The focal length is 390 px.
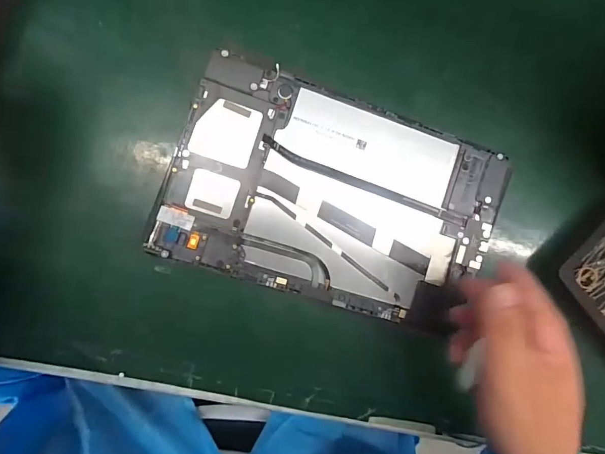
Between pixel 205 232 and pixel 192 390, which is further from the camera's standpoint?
pixel 192 390

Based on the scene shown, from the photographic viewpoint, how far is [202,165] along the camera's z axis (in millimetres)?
276

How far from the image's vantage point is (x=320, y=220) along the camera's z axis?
0.945ft

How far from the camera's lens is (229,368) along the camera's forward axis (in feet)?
1.031

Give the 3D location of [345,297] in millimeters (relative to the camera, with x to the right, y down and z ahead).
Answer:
(32, 51, 293)

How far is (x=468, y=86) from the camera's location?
44.0cm

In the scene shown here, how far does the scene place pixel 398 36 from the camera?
0.476 meters

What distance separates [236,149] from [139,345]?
0.541 ft

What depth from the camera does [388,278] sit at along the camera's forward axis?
0.297 m

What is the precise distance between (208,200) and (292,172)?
0.062 metres

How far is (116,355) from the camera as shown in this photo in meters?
0.307

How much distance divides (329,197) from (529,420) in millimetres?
179

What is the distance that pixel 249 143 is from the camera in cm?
27.8

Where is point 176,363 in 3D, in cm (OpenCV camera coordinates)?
(-9.4, 10.1, 31.1)

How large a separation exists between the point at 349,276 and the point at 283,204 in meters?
0.073

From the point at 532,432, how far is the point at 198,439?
0.219m

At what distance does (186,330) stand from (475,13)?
0.442m

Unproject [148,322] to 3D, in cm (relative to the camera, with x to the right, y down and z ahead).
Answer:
(-11.5, 7.1, 31.1)

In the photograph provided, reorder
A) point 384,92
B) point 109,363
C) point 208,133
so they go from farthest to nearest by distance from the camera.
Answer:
point 384,92 > point 109,363 > point 208,133

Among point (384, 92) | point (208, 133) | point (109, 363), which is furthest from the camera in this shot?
point (384, 92)

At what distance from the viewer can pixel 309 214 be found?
0.287m

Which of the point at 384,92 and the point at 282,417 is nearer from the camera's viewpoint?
the point at 282,417

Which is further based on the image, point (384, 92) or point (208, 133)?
point (384, 92)
